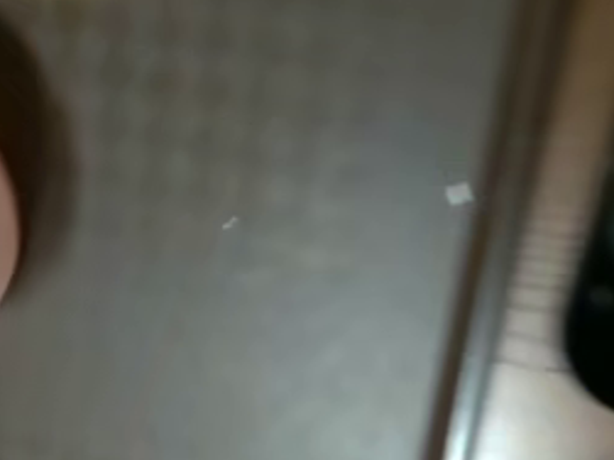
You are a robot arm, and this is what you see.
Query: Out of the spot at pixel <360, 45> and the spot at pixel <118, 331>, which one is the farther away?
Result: The spot at pixel <118, 331>
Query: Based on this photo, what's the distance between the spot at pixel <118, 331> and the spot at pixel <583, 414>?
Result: About 17.0 centimeters
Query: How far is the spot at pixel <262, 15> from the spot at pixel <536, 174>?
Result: About 10.0 centimeters
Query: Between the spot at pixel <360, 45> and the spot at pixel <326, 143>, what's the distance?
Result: About 3.3 centimeters
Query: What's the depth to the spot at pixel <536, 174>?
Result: About 23.8 centimeters
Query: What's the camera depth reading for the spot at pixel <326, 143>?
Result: About 25.9 centimeters
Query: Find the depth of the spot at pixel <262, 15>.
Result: About 25.7 centimeters
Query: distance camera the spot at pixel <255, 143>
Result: About 26.8 centimeters
